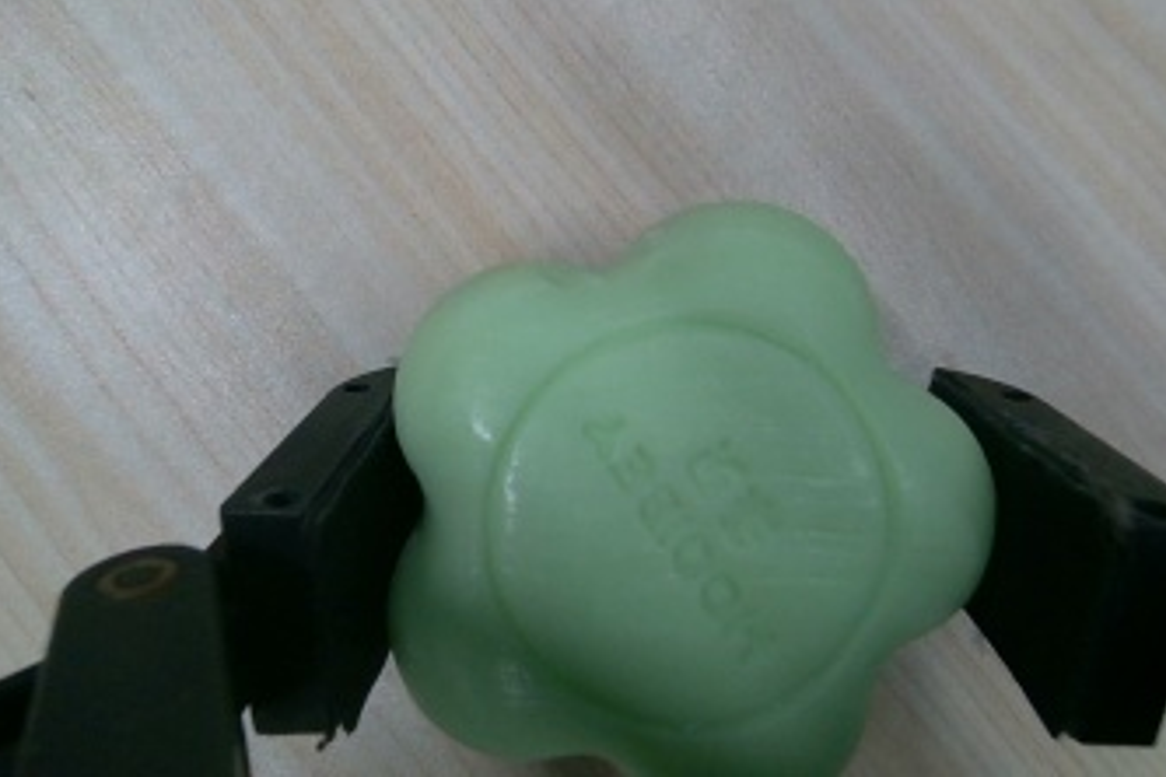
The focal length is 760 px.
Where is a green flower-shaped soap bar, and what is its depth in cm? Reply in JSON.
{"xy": [705, 530], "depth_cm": 6.4}
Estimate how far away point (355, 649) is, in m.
0.073
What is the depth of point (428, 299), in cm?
10.6
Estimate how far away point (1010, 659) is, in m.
0.078
